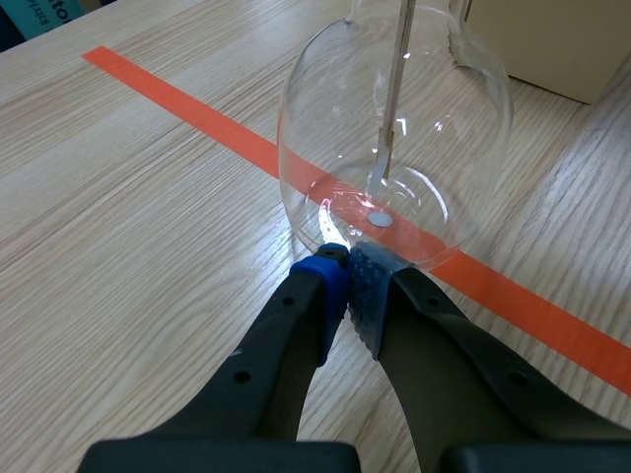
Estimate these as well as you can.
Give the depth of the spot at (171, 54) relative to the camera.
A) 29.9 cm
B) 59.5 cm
A
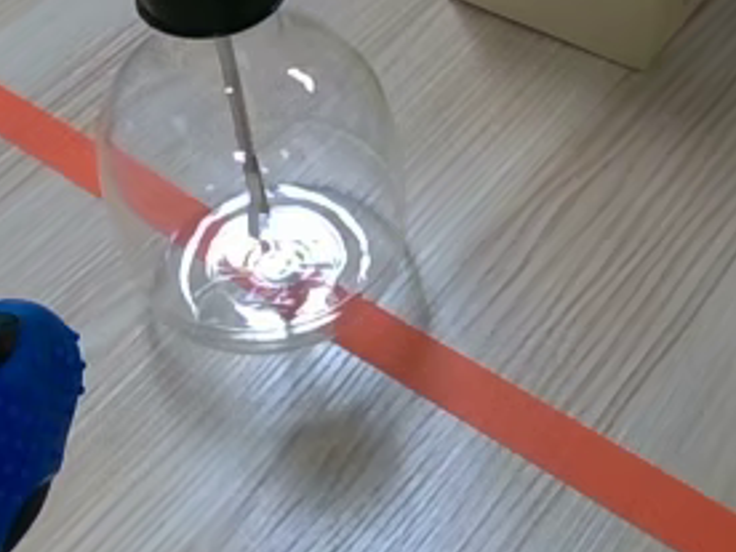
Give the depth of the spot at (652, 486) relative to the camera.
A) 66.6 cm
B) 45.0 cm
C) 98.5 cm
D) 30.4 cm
D
